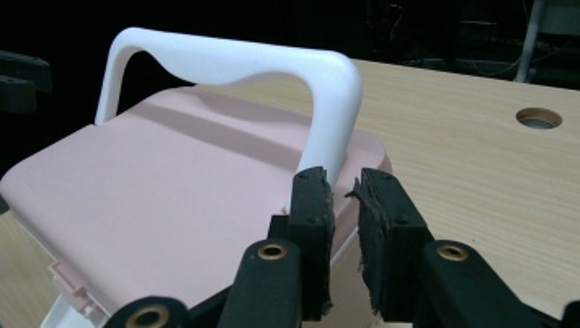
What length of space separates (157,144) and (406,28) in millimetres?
1987

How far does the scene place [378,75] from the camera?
57.5 centimetres

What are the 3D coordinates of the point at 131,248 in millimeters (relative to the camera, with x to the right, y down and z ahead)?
(-72, 39, 166)

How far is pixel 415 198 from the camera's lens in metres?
0.35

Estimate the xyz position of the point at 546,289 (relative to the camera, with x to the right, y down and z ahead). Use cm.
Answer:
(19.8, 9.7, 25.7)

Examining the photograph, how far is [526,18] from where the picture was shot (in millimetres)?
1594

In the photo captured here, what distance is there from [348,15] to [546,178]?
1.45m

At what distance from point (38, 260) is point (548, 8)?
174.9cm

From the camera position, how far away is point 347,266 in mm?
184

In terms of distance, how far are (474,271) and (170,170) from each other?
181 millimetres

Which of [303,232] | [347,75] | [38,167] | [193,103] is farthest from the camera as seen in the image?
[193,103]

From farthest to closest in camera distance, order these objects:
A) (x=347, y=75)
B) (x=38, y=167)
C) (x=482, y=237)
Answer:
(x=482, y=237), (x=38, y=167), (x=347, y=75)

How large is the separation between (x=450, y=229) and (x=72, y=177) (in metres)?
0.30

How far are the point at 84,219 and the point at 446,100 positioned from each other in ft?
1.49

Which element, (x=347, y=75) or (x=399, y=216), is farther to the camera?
(x=347, y=75)

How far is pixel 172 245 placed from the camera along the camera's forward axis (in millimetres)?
168

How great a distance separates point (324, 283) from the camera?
7.8 centimetres

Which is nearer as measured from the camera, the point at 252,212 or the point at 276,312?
the point at 276,312

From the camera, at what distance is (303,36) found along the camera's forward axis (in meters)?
1.73

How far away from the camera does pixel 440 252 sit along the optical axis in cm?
6.8

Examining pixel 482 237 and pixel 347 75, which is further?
pixel 482 237

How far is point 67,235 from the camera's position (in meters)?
0.18

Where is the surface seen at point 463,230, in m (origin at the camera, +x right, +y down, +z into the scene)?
(0.159, 0.061, 0.313)
